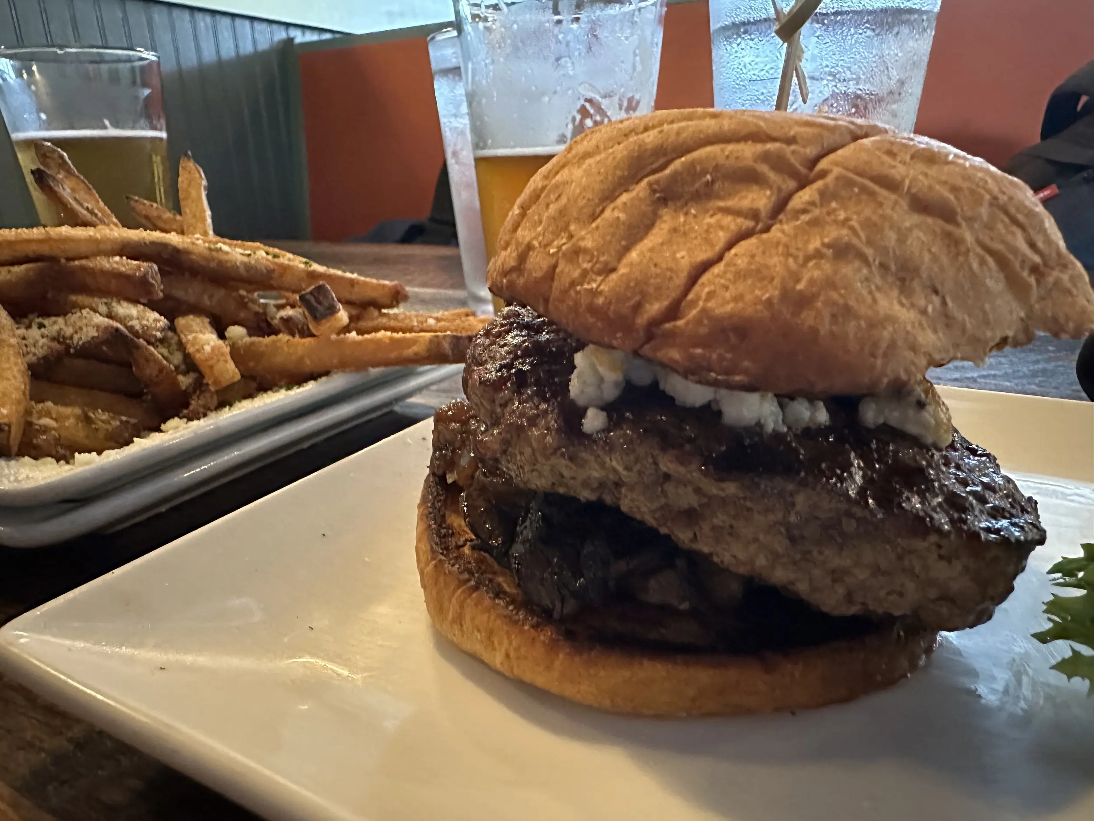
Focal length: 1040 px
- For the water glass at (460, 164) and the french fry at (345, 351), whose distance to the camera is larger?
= water glass
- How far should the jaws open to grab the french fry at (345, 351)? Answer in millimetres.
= 10
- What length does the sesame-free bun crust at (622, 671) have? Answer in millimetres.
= 94
